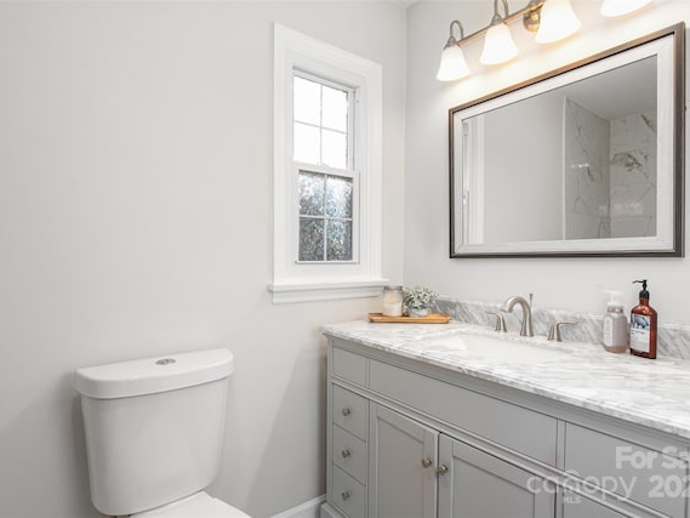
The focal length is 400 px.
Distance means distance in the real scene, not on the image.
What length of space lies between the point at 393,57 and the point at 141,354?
185 cm

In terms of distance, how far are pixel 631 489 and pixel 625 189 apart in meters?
0.94

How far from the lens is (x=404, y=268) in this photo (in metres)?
2.17

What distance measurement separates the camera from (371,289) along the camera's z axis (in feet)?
6.67

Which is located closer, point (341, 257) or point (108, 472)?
point (108, 472)

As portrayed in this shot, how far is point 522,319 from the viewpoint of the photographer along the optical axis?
159 centimetres

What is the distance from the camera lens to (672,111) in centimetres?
120

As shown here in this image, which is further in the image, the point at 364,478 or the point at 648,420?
the point at 364,478

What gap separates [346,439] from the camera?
1651mm

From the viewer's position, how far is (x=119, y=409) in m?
1.16

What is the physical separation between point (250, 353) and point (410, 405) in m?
0.70

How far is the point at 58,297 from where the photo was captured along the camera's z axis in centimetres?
127

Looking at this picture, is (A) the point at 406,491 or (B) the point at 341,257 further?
(B) the point at 341,257

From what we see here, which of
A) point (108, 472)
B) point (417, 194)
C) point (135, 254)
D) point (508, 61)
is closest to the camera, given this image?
point (108, 472)

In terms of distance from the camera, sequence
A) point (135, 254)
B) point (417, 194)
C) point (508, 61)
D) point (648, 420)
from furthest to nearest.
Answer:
point (417, 194), point (508, 61), point (135, 254), point (648, 420)

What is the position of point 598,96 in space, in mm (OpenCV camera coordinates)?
(902, -578, 1392)

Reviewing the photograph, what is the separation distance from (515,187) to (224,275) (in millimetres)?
1261

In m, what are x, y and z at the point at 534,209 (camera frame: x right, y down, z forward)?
(0.77, -0.20, 1.59)

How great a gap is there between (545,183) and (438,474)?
3.74 feet

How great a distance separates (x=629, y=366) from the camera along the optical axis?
111 cm

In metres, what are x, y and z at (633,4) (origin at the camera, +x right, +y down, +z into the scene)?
(0.92, -0.81, 1.25)

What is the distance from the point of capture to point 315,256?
6.17ft

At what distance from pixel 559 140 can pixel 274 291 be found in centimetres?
129
